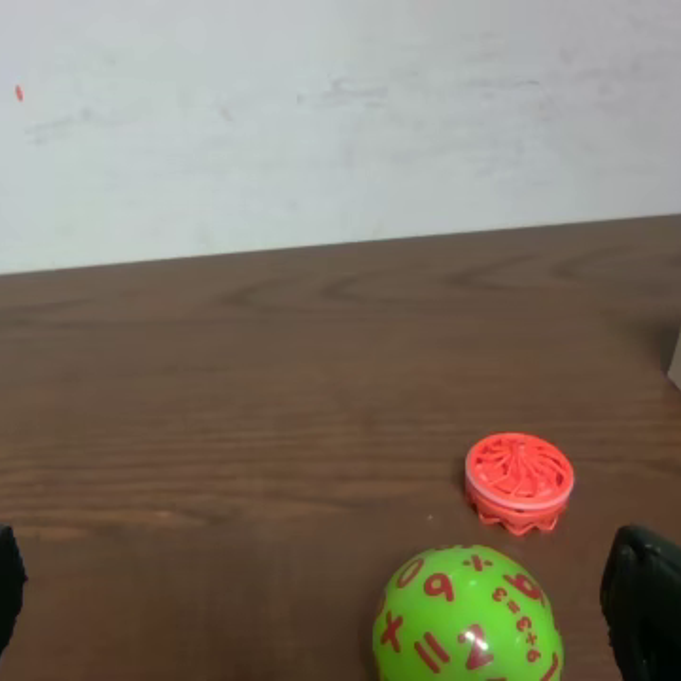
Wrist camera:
**is the green ball on the gripper's right side
Return a boolean.**
true

**What's the distance to the green ball from the camera position? I need it in cm.**
19.7 cm

**Looking at the image, is the orange toy situated on the gripper's left or right?**
right

